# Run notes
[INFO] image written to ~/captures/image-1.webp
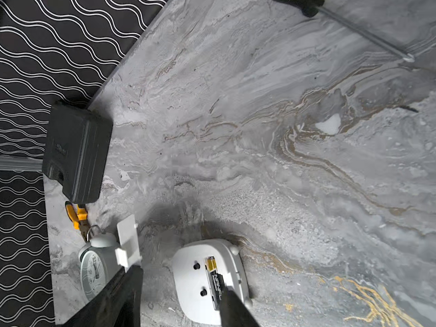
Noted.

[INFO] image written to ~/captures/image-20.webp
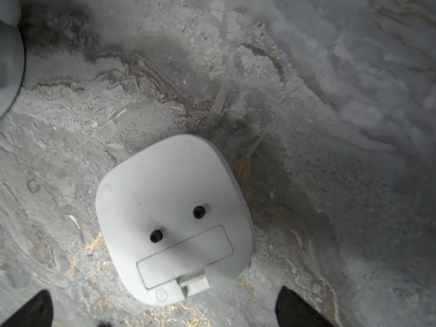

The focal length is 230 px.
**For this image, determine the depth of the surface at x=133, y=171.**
I'd estimate 137 mm.

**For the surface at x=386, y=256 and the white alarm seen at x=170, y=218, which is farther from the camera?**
The surface at x=386, y=256.

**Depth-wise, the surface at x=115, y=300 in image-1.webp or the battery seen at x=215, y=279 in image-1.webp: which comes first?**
Should be the surface at x=115, y=300 in image-1.webp.

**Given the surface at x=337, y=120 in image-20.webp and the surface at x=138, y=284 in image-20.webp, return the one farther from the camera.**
I think the surface at x=337, y=120 in image-20.webp.

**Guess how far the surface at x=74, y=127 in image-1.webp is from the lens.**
I'd estimate 457 mm.

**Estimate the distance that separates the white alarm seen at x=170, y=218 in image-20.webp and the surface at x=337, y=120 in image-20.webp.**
128 mm or so.

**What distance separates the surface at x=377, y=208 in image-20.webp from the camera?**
About 173 mm from the camera.

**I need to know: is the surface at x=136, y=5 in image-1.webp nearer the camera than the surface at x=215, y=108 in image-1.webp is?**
no

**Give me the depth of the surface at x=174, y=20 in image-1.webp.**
The surface at x=174, y=20 in image-1.webp sits about 402 mm away.

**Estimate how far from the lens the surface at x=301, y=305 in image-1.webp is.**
265 mm or so.

